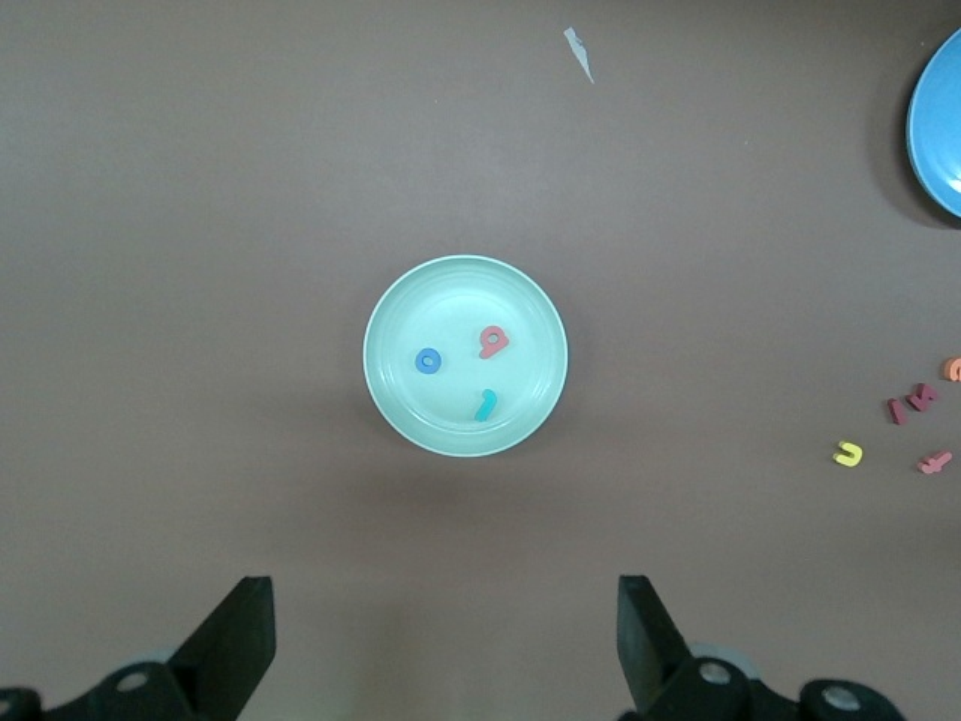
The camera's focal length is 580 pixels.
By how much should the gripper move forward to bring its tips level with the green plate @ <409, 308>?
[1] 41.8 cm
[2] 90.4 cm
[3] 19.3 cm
[1]
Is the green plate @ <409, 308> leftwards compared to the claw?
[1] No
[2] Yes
[2]
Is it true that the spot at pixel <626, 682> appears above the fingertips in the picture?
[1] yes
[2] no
[2]
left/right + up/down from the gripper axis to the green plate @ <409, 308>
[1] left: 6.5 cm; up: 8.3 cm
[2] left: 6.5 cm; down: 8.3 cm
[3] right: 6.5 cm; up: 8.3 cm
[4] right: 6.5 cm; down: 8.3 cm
[1]
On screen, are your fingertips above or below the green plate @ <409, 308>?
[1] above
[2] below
[2]
